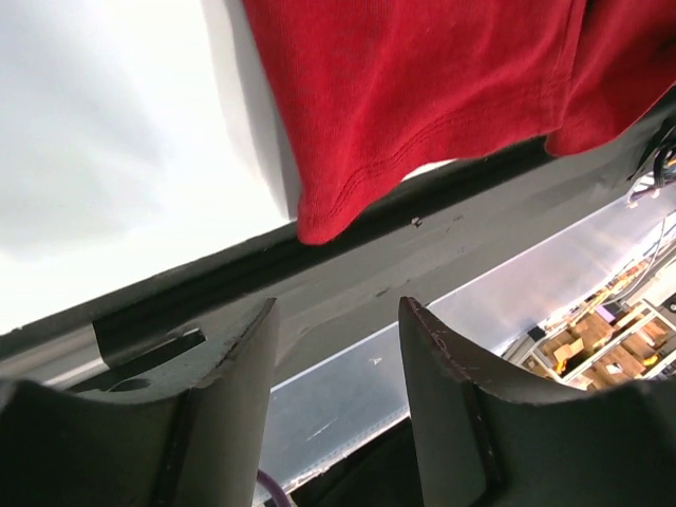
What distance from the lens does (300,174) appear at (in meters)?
0.157

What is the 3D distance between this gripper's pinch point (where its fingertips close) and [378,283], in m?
0.128

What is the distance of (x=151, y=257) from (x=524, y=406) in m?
0.147

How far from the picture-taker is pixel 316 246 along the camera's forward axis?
0.222m

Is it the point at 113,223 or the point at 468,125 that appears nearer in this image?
the point at 113,223

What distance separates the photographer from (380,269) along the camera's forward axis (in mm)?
264

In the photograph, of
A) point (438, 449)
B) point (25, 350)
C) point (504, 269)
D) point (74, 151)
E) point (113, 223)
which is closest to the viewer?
point (438, 449)

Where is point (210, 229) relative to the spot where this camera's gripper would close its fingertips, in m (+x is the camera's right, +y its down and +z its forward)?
(-0.051, -0.029, 0.016)

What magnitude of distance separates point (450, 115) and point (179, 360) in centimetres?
14.5

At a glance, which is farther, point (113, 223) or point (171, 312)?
point (171, 312)

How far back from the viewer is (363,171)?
0.168m

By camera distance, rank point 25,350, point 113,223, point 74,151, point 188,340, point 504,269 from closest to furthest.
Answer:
point 74,151, point 113,223, point 25,350, point 188,340, point 504,269

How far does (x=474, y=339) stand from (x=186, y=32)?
1.774 ft

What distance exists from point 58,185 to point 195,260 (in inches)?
2.44

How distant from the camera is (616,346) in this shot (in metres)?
4.492

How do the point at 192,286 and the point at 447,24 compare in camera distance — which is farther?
the point at 192,286

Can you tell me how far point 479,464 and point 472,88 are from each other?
0.490 feet

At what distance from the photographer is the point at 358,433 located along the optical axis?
0.600m

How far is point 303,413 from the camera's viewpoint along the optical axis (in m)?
0.387

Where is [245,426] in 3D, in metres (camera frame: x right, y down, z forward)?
(-0.024, 0.041, 0.101)

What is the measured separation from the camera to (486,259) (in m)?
0.355

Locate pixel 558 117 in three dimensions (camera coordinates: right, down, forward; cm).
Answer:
(10.5, -6.7, 19.8)

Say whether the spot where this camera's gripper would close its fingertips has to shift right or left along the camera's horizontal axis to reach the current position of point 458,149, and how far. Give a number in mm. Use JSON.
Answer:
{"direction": "right", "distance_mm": 56}

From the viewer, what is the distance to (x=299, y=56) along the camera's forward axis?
0.396 feet

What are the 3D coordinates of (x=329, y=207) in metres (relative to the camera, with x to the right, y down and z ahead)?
(-0.005, -0.020, 0.170)

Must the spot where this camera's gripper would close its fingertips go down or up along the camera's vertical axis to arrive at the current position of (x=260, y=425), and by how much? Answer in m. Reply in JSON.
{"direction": "down", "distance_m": 0.031}

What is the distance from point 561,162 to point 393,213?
15.2 centimetres
